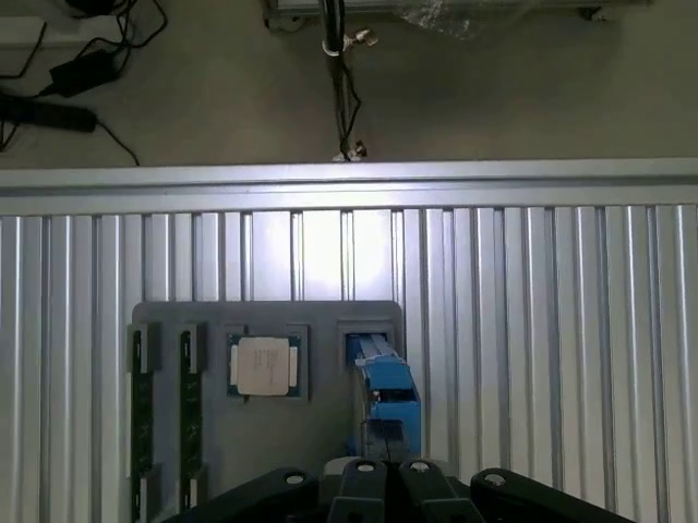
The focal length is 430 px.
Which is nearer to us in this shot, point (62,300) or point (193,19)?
point (62,300)
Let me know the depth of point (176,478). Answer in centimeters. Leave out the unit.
29.9
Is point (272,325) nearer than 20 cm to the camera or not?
Nope
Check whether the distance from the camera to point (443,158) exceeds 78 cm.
Yep
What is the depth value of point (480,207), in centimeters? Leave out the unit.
33.8
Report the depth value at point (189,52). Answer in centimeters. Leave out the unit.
119.8
